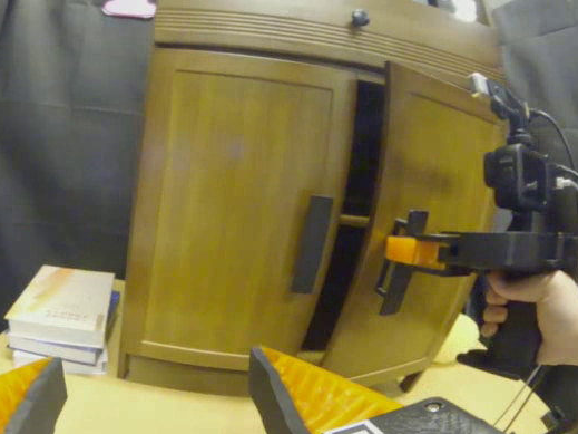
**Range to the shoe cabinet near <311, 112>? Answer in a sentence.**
The range from the camera to the shoe cabinet near <311, 112> is 30.6 centimeters.

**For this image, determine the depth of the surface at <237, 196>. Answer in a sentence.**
The surface at <237, 196> sits 30.6 centimeters from the camera.

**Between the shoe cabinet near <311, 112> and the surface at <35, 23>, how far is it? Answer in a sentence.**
The distance separating the surface at <35, 23> and the shoe cabinet near <311, 112> is roughly 86.3 centimeters.

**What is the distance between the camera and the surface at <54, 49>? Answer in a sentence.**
The distance from the camera to the surface at <54, 49> comes out to 66.0 centimeters.

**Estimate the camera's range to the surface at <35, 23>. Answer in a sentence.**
The surface at <35, 23> lies at roughly 62.2 centimeters from the camera.

